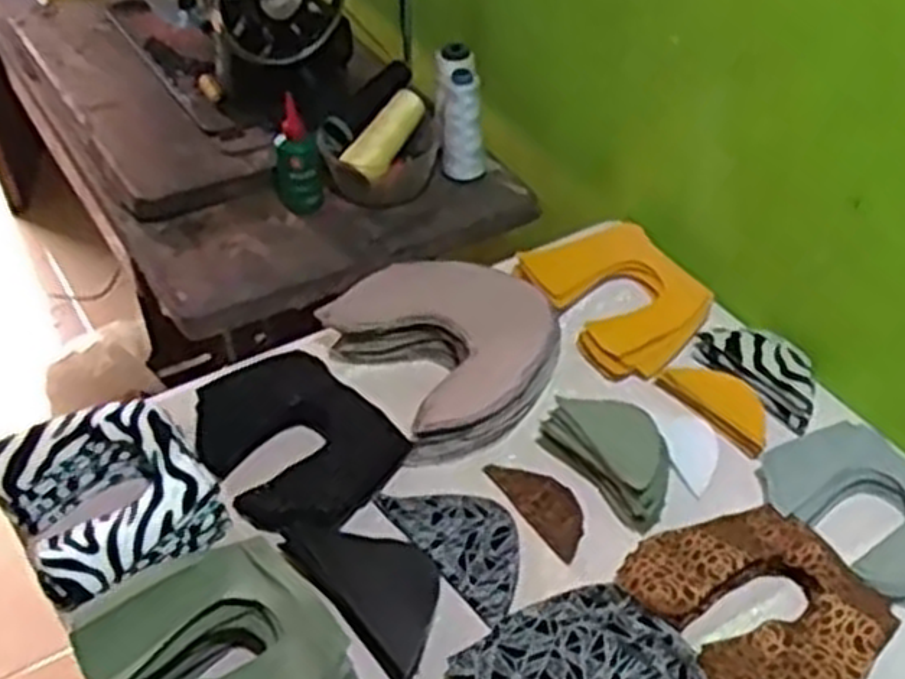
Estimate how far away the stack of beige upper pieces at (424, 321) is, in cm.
88.6
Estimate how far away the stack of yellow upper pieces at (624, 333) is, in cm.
95.3
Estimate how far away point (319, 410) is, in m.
0.812
